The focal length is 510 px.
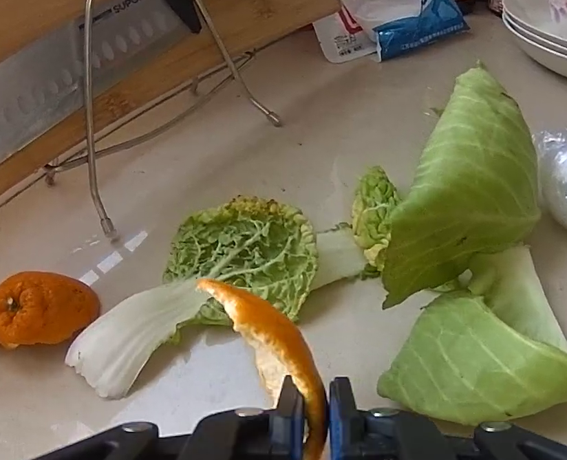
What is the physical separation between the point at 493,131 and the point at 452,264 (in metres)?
0.062

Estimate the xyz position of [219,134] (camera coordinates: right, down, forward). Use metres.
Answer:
(-0.047, -0.070, 0.369)

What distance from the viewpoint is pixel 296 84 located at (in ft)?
1.360

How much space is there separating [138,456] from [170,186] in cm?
25.9

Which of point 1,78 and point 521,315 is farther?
point 1,78

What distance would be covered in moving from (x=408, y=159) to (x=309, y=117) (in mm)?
90

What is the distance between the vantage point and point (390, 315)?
0.750 feet

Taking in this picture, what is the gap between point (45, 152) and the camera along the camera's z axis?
0.890 ft

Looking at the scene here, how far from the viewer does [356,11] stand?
42.1 centimetres

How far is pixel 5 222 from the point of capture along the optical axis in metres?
0.337

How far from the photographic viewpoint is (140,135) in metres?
0.386

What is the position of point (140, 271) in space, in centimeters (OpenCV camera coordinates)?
(-7.9, 2.2, 27.5)

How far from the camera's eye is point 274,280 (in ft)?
0.787

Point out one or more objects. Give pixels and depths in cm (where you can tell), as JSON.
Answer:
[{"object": "large cabbage leaf", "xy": [469, 190], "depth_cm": 20.2}, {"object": "knife", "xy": [84, 60], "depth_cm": 27.2}, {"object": "wilted leaf", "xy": [228, 273]}, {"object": "curled cabbage leaf", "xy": [490, 362], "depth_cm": 16.2}]

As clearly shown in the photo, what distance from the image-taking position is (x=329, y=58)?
17.28 inches

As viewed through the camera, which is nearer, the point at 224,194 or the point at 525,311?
the point at 525,311

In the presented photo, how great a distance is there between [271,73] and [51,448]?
13.64 inches
